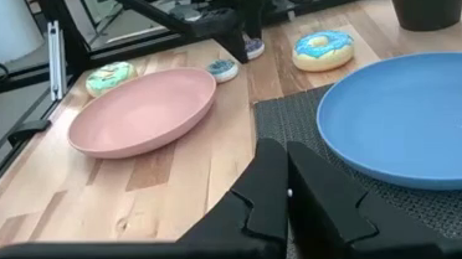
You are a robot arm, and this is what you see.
How much approach distance remains between the fingertips and the blue plate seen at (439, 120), in millimeters? Leave out the unit. 233
Lateral shift needed to align the end effector with the light blue donut seen at (339, 40), in millimeters? Leave out the unit. Positive means right. 108
How far left or right of the fingertips is the blue plate, in millimeters? Leave out the unit. Count right as positive. 160
Along the gripper's pointing direction, how far is the fingertip plane from the light blue donut seen at (339, 40), in millimeters? Leave out the unit. 423
